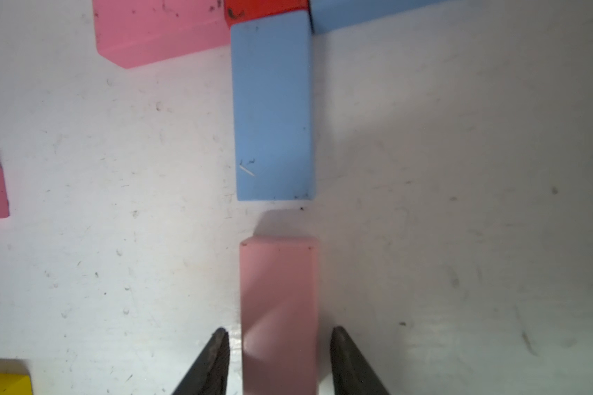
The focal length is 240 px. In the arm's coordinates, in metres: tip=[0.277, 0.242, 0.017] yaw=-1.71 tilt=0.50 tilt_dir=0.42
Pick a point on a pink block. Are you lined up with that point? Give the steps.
Pink block: at (278, 376)
Where the gripper would land: (281, 340)
Error right in the image ≈ 0.003 m
Error up in the image ≈ -0.005 m
Image right, in the arm's axes = (cos(yaw), sin(yaw)) = (cos(-1.71), sin(-1.71)) = (-0.139, -0.990)
Image up, in the arm's axes = (-sin(yaw), cos(yaw)) = (0.990, -0.139)
Move = error right × image right + error up × image up = 0.003 × (-0.139, -0.990) + (-0.005) × (0.990, -0.139) = (-0.005, -0.002) m
Target = tip + move = (0.277, 0.242) + (-0.005, -0.002) = (0.272, 0.240) m
Length of the move = √((-0.005)² + (-0.002)²) = 0.005 m
Lined up (within 0.02 m)? 0.005 < 0.02, so yes
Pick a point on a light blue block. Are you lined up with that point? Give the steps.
Light blue block: at (271, 42)
Where the gripper would land: (281, 340)
Error right in the image ≈ -0.002 m
Error up in the image ≈ 0.105 m
Image right, in the arm's axes = (cos(yaw), sin(yaw)) = (cos(-1.71), sin(-1.71)) = (-0.139, -0.990)
Image up, in the arm's axes = (-sin(yaw), cos(yaw)) = (0.990, -0.139)
Move = error right × image right + error up × image up = -0.002 × (-0.139, -0.990) + 0.105 × (0.990, -0.139) = (0.104, -0.013) m
Target = tip + move = (0.277, 0.242) + (0.104, -0.013) = (0.381, 0.229) m
Length of the move = √(0.104² + (-0.013)²) = 0.105 m
Lined up (within 0.02 m)? 0.105 ≥ 0.02, so no
